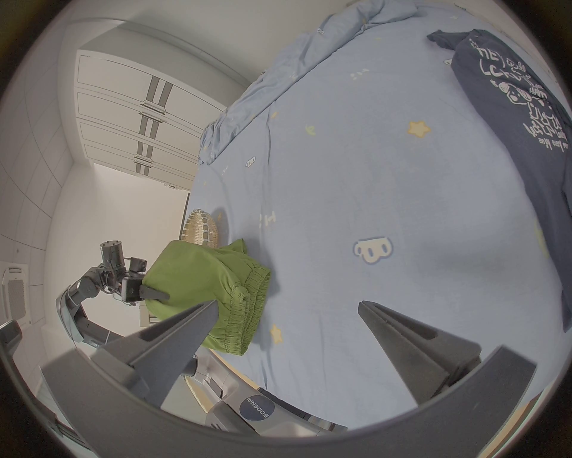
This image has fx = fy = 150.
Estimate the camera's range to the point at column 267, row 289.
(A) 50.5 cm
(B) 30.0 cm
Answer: (B) 30.0 cm
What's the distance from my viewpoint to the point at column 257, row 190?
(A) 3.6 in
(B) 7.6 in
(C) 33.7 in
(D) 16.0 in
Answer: (D) 16.0 in
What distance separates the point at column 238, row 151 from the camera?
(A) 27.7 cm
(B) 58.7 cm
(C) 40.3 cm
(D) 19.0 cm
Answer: (B) 58.7 cm
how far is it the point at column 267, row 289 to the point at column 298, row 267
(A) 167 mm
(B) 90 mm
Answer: (B) 90 mm
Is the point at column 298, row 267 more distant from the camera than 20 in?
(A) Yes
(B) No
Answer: (B) No
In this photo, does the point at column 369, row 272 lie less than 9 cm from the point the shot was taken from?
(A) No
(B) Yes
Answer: (A) No
